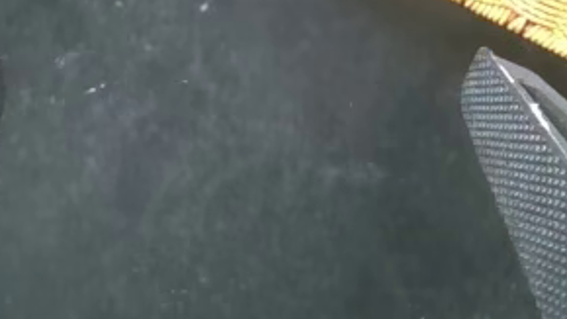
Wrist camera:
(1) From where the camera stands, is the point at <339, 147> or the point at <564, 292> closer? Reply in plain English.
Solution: Looking at the point at <339, 147> and the point at <564, 292>, the camera sits closer to the point at <564, 292>.
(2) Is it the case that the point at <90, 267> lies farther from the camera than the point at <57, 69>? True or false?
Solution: False.
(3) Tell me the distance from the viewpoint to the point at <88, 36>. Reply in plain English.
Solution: The estimated depth of the point at <88, 36> from the camera is 34.4 cm.
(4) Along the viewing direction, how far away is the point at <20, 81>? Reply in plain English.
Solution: The point at <20, 81> appears at a camera distance of 33.8 cm.
